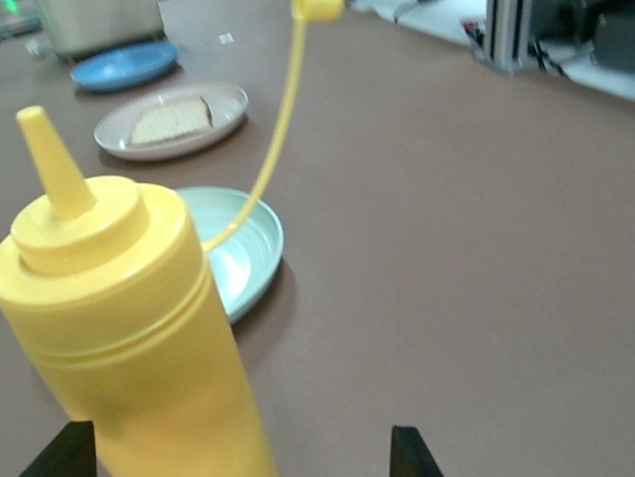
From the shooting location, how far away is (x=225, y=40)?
100.2 cm

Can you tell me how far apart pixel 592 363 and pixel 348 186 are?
0.838 ft

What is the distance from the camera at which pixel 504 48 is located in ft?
2.12

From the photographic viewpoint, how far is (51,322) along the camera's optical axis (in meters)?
0.12

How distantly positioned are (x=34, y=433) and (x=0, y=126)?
2.220 ft

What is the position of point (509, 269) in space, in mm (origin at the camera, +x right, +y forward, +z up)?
(131, 354, -22)

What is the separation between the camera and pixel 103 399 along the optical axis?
138 mm

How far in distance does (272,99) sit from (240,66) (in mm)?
190

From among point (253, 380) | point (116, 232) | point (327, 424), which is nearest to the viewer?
point (116, 232)

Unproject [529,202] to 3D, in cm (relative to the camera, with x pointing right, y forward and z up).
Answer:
(16.9, 41.7, 2.9)

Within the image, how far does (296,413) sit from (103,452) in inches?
5.33

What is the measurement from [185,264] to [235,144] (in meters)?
0.47

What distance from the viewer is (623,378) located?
0.897 ft

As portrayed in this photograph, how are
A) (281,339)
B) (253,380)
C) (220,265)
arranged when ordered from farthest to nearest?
(220,265), (281,339), (253,380)

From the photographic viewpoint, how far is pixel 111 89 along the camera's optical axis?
2.731 ft

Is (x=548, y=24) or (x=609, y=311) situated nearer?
(x=609, y=311)

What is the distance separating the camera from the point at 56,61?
43.34 inches

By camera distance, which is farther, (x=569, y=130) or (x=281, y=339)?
(x=569, y=130)

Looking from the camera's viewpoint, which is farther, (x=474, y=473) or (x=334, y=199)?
(x=334, y=199)

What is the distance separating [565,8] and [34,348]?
76.3 cm

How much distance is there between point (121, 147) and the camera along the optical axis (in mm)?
573

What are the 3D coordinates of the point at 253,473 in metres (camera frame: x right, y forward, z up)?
(-0.025, 0.194, -0.093)

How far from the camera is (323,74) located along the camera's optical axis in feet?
2.46
